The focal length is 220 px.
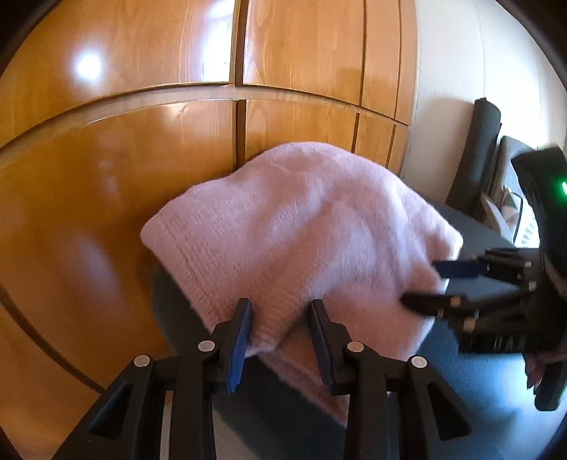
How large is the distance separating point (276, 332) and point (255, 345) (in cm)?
1.4

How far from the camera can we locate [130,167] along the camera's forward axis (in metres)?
0.191

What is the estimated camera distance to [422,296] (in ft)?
0.428

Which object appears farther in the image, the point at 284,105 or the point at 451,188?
the point at 451,188

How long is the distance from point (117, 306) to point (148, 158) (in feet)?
0.675

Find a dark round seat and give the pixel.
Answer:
(470, 367)

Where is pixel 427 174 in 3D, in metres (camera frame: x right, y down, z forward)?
(0.769, -0.374, 0.890)

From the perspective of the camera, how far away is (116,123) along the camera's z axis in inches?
5.98

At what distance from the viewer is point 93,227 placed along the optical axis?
0.183m

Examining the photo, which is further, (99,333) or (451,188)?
(451,188)

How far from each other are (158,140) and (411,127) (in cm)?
111.0

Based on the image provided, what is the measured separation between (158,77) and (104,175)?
0.119 meters

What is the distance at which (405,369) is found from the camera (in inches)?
2.47

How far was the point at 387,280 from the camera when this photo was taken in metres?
0.149

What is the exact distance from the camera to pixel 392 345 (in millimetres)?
116

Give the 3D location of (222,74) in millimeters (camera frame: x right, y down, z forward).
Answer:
(-67, -211, 200)

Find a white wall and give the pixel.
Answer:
(445,88)

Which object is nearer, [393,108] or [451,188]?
[393,108]

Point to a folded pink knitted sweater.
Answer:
(297, 233)

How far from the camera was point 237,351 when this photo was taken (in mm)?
80
